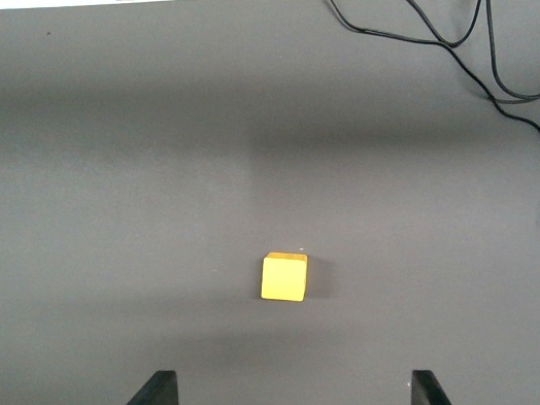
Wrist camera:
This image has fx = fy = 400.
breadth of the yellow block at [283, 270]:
5.0cm
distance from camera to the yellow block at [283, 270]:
47.7cm
